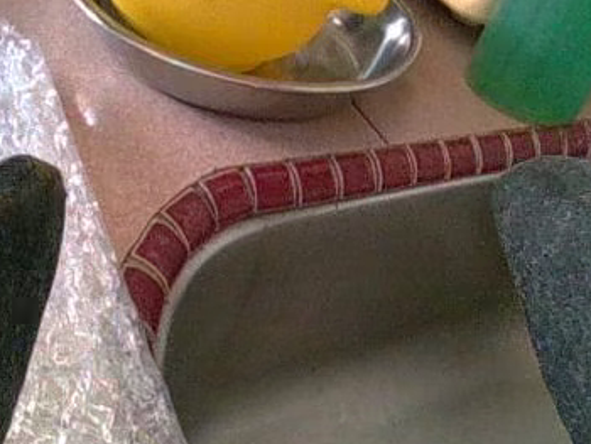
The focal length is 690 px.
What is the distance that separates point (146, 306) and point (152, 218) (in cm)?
3.2

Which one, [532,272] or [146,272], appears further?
[146,272]

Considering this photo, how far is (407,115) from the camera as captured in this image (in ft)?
1.028

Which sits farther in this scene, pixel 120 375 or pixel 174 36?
pixel 174 36

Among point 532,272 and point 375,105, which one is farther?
point 375,105

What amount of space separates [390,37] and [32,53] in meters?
0.163

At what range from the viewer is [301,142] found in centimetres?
27.6

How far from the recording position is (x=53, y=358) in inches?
6.05

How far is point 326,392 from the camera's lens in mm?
349

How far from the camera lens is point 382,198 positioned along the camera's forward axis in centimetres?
28.4

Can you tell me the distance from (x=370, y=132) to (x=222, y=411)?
0.145 metres

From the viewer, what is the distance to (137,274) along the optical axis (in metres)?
0.203

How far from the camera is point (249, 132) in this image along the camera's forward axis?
270mm

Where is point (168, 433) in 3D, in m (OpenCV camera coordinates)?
(-0.028, 0.046, 0.151)

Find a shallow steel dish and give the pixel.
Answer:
[363, 66]

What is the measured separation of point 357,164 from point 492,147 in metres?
0.075

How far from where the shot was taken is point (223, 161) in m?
0.253

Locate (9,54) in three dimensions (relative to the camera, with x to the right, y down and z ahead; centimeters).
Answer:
(-10.7, -6.2, 24.0)
